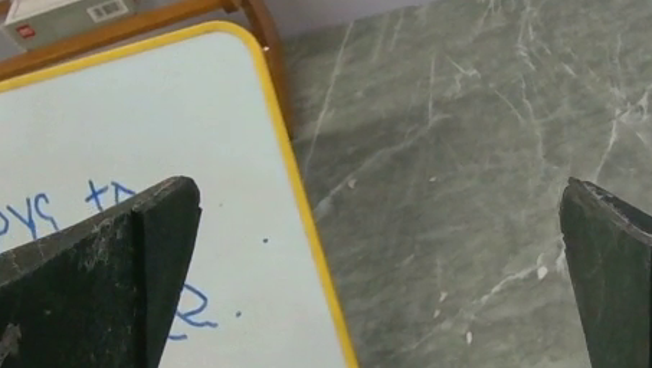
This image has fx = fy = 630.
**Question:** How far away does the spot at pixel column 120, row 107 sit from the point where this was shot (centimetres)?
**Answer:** Depth: 38.1 cm.

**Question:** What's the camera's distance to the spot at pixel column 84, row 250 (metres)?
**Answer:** Roughly 0.110 m.

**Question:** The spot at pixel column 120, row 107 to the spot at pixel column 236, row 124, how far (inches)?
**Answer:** Best guess: 2.8 in.

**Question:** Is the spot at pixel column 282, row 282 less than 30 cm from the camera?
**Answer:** No.

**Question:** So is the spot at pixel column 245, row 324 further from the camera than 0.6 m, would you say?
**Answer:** No.

